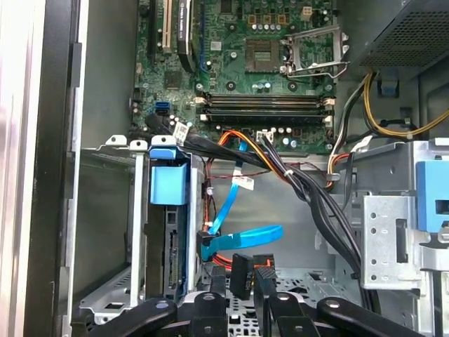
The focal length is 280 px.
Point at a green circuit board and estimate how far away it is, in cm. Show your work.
Pixel: (237, 29)
Edges: (135, 76), (328, 76)
Span in pixels = 328 - 135 = 193 px
Real span ≈ 23.5 cm
Distance from the camera = focal length * real span / span in pixels = 280 * 23.5 / 193 = 34.1 cm
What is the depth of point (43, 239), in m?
0.18
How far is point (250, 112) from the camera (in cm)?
32.7
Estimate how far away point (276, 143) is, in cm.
32.9
